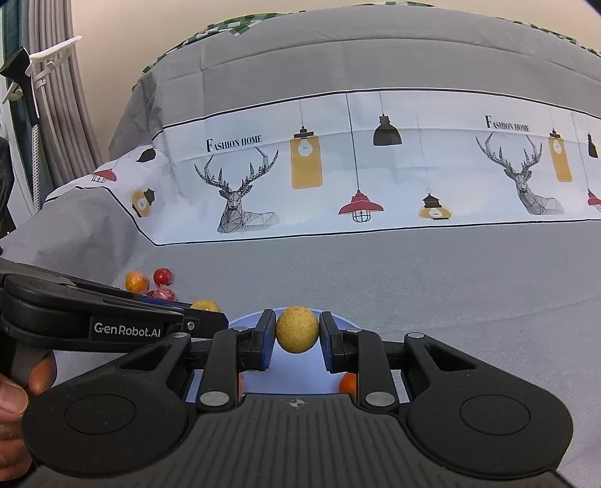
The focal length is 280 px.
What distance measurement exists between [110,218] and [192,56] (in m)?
0.431

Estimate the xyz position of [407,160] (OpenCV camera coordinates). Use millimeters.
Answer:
(211, -176, 497)

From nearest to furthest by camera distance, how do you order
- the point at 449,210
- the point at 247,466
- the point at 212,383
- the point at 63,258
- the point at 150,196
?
the point at 247,466
the point at 212,383
the point at 63,258
the point at 449,210
the point at 150,196

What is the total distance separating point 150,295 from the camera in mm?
365

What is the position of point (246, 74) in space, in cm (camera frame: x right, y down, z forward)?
(-11.3, -38.7, 51.8)

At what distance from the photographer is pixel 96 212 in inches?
16.01

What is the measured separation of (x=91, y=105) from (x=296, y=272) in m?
1.050

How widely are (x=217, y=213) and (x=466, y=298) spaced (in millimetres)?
481

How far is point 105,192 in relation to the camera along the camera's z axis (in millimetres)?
432

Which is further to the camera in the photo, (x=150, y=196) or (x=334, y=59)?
(x=150, y=196)

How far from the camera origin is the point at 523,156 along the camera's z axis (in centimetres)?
44.0

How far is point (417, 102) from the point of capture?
47.6cm

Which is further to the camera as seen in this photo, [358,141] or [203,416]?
[358,141]

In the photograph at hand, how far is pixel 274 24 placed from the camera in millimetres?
477

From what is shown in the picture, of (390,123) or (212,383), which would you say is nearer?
(212,383)

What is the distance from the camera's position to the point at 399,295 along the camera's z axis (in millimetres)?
319

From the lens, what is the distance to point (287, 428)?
4.7 centimetres

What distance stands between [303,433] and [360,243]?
15.51 inches

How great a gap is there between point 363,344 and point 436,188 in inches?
19.15

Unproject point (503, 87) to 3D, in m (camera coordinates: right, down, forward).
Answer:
(0.459, -0.367, 0.421)

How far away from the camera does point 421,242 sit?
399 mm

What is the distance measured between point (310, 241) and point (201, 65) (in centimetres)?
49.7

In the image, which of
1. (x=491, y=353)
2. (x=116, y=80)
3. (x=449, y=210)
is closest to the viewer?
(x=491, y=353)
